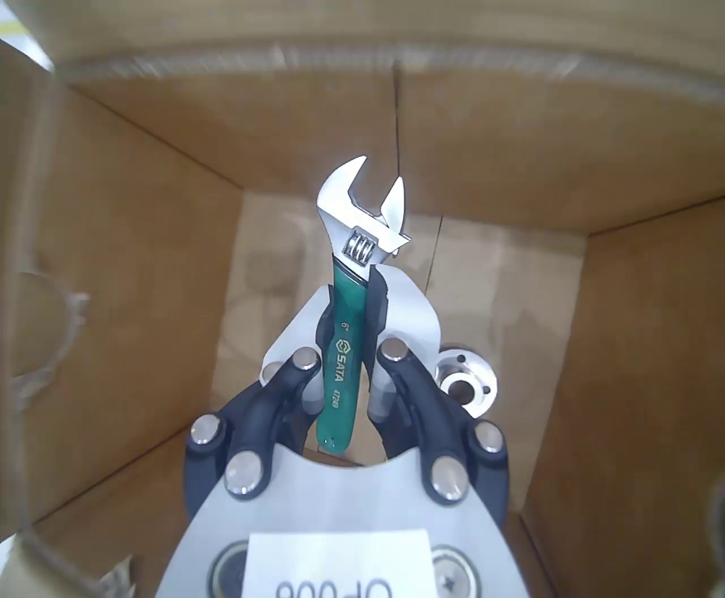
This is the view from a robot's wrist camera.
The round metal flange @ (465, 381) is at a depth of 21cm.
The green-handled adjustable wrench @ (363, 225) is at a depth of 11cm.
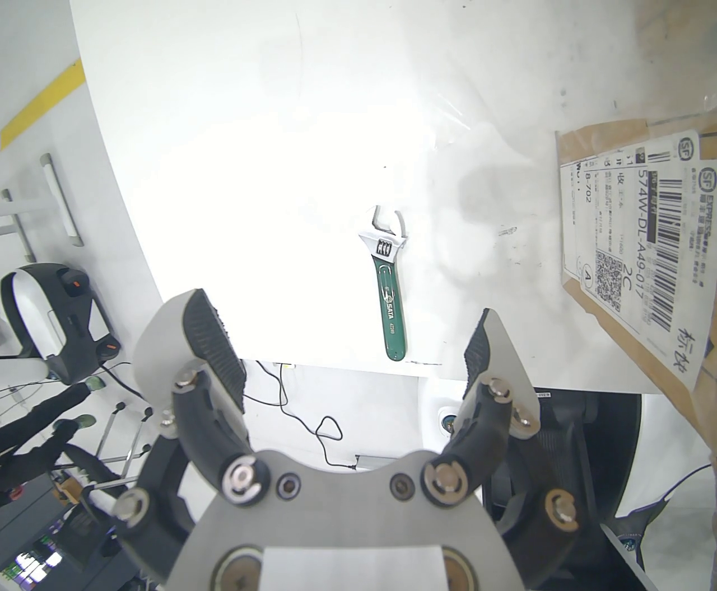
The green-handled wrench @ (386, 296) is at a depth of 26cm.
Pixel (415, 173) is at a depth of 21cm.
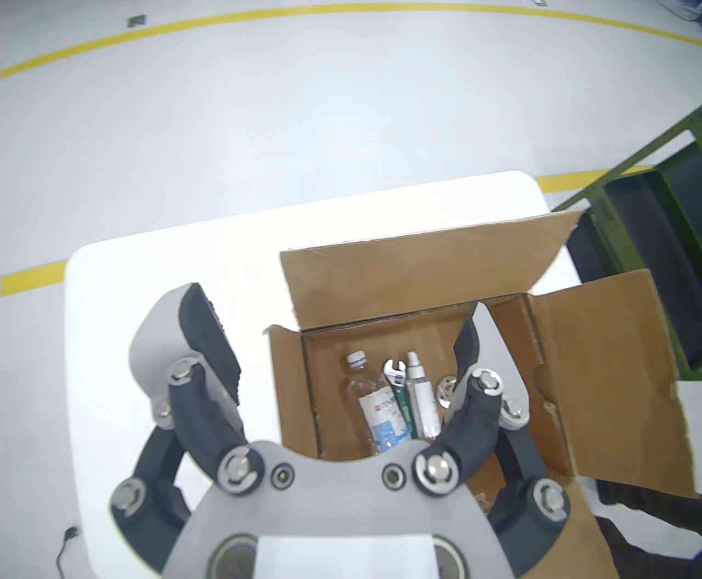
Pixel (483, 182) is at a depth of 57cm.
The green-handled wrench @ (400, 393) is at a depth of 43cm.
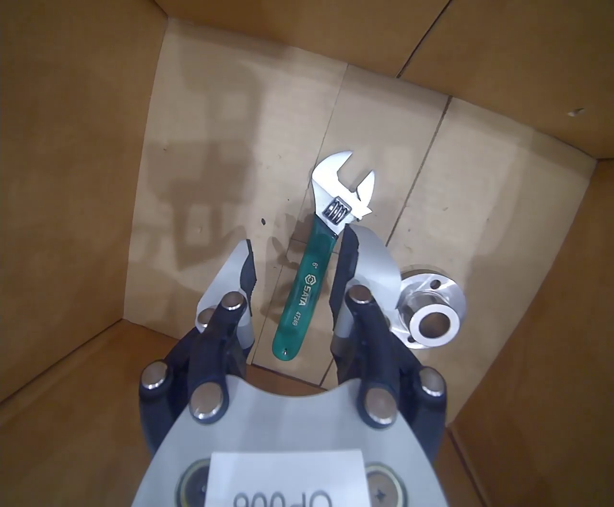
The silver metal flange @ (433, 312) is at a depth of 14cm.
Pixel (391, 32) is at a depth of 9cm.
